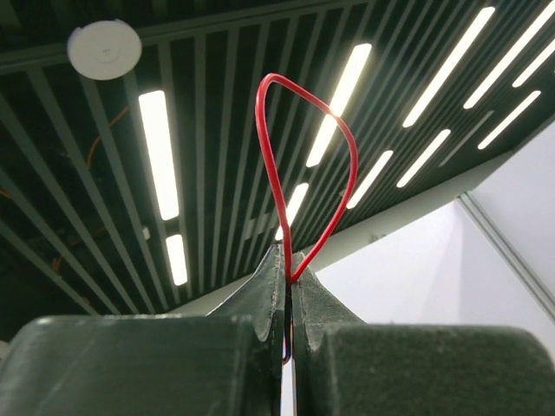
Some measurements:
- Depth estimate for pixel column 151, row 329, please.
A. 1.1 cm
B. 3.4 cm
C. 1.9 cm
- B
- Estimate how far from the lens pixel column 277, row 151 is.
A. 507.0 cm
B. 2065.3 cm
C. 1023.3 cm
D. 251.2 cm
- D
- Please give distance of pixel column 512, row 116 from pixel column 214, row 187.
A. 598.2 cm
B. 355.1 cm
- B
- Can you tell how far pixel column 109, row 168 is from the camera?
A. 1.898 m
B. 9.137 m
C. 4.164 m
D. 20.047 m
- A
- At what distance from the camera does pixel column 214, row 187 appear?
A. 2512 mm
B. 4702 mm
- A
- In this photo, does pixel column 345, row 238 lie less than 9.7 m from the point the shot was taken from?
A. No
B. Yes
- B
